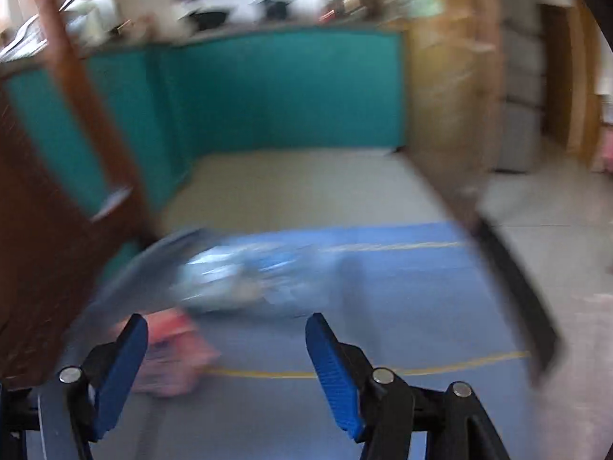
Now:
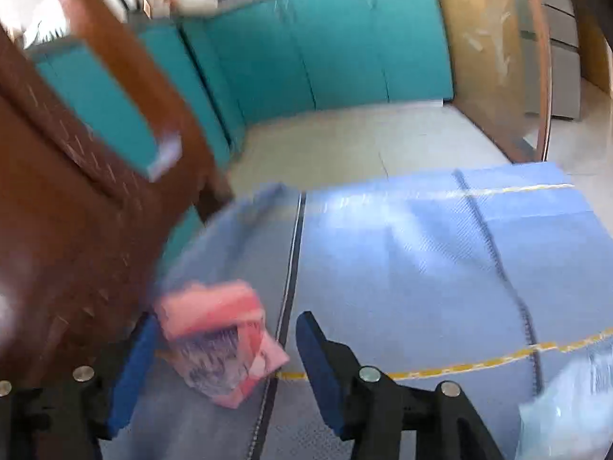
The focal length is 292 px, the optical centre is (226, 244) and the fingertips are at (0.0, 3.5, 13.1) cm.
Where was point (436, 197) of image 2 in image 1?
[326, 248]
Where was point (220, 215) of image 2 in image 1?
[145, 253]
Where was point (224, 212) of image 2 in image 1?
[149, 250]
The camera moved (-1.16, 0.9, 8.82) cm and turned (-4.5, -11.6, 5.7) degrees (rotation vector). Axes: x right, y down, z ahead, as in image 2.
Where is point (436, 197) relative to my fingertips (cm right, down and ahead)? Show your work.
In image 1: (326, 248)
Lens distortion: too large to triangulate
Depth ≈ 19.3 cm
Right of the camera ≈ 17.4 cm
Down from the camera ≈ -4.0 cm
Offset = (right, down, depth) − fingertips = (17.4, -4.0, 19.3) − (0.0, 3.5, 13.1) = (17.4, -7.5, 6.2) cm
Between the fingers? no
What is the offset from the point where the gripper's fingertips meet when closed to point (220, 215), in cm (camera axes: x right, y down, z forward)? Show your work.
In image 1: (145, 253)
Lens distortion: too large to triangulate
Depth ≈ 23.2 cm
Right of the camera = (x − centre x) × depth ÷ focal length = (220 − 226) × 23.2 ÷ 292 = -0.5 cm
Down from the camera = (y − centre y) × depth ÷ focal length = (215 − 244) × 23.2 ÷ 292 = -2.3 cm
Offset = (right, down, depth) − fingertips = (-0.5, -2.3, 23.2) − (0.0, 3.5, 13.1) = (-0.5, -5.8, 10.1) cm
Between the fingers? no
